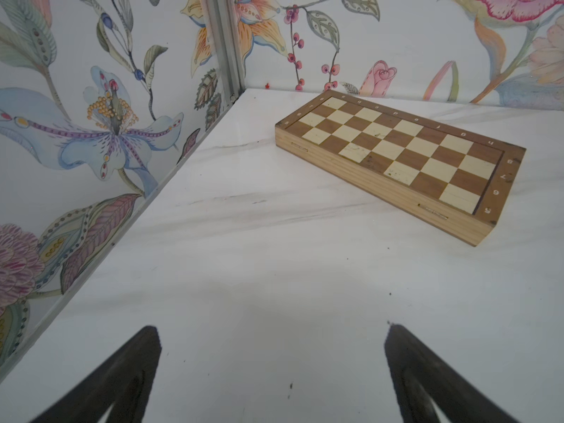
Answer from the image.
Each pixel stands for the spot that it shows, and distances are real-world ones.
(1) The spot at pixel (205,263) and the spot at pixel (73,109): distance? No need to be exact.
Solution: ~8 in
(2) Estimate depth: the spot at pixel (334,204). No need to be exact.
Solution: ~10 in
(3) The spot at pixel (73,109) and the spot at pixel (295,43): which is further from the camera?
Solution: The spot at pixel (295,43)
(4) Compared with the spot at pixel (17,62), is the spot at pixel (218,167) farther from the camera? True or false?
Solution: True
